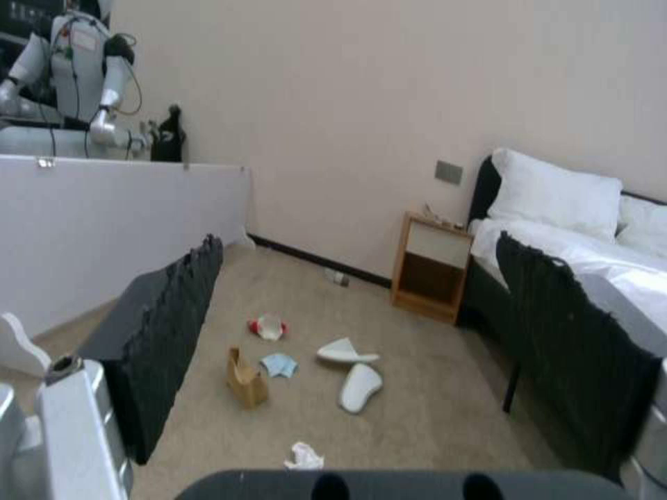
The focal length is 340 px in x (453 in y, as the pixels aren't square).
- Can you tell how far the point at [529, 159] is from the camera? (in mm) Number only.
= 2089
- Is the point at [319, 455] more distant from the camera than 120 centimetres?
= no
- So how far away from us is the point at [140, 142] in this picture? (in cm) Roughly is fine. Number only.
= 187
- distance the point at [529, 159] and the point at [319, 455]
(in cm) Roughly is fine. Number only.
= 190
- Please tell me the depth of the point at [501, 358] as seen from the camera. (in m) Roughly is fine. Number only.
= 1.81
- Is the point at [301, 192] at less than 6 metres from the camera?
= yes
